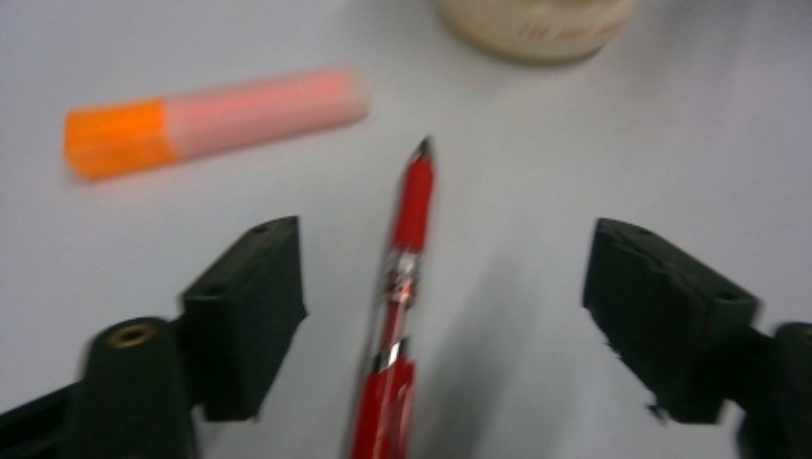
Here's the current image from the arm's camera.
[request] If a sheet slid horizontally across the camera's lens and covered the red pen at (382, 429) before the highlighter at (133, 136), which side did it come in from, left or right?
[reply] right
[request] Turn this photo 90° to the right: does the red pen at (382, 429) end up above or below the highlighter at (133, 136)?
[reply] below
